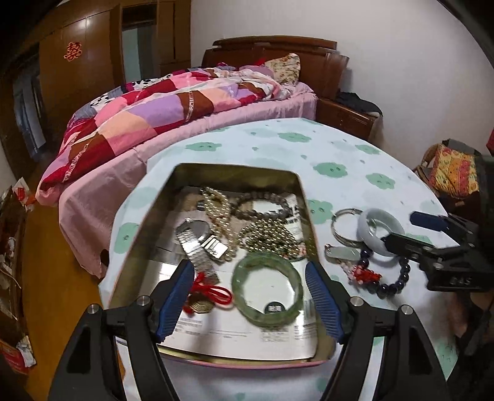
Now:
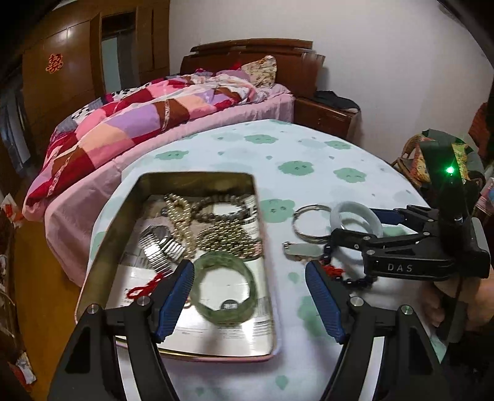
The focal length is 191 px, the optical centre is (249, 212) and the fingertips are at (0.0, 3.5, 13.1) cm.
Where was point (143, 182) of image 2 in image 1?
[178, 173]
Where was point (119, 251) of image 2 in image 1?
[150, 245]
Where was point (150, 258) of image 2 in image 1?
[190, 255]
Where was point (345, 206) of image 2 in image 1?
[372, 213]
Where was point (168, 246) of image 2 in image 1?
[208, 243]
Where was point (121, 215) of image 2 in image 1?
[155, 206]
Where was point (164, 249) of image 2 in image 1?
[204, 245]
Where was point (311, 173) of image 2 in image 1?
[345, 176]
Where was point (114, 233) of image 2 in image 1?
[146, 225]
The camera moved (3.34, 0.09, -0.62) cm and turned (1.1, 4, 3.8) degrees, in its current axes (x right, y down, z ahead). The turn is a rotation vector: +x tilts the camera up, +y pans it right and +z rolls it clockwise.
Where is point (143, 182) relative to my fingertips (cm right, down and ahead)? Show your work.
Match in image 1: (178, 173)
Lens distortion: too large to triangulate
Depth by eye ≈ 21.7 cm
Right of the camera ≈ -13.7 cm
Down from the camera ≈ -3.9 cm
From the fingertips = (right, down, depth) − fingertips = (-13.7, -3.9, 21.7) − (0.0, 3.5, 13.1) = (-13.7, -7.4, 8.6) cm
Between the fingers? no
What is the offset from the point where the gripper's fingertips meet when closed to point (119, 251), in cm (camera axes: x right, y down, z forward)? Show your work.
Match in image 1: (150, 245)
Lens distortion: too large to triangulate
Depth by eye ≈ 16.5 cm
Right of the camera ≈ -13.8 cm
Down from the camera ≈ 4.2 cm
From the fingertips = (right, down, depth) − fingertips = (-13.8, 4.2, 16.5) − (0.0, 3.5, 13.1) = (-13.8, 0.7, 3.4) cm
Between the fingers? no
